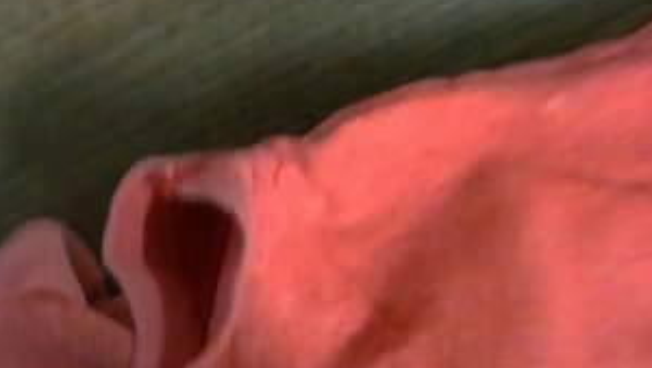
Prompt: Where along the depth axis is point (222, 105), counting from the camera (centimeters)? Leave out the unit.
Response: 13.1

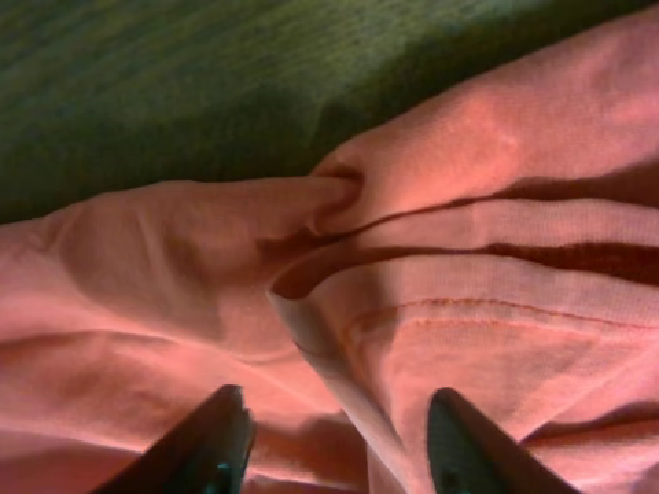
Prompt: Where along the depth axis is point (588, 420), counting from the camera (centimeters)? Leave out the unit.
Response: 12.2

